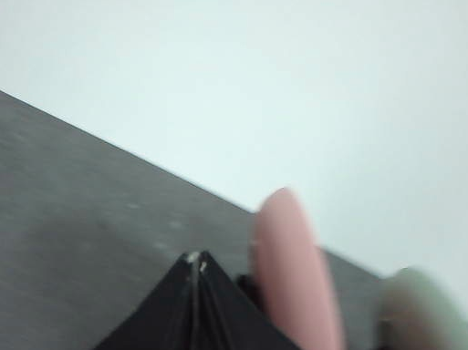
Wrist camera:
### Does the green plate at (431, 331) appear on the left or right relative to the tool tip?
right

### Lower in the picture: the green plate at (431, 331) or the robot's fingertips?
the green plate at (431, 331)

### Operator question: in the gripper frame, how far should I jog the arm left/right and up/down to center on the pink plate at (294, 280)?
5.7 centimetres to the right / 7.8 centimetres down

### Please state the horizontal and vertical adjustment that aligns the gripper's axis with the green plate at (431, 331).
17.2 centimetres to the right / 15.0 centimetres down

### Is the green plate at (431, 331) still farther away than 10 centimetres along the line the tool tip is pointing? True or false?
true

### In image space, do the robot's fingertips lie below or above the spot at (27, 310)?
above

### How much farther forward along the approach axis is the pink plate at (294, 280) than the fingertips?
10.1 centimetres

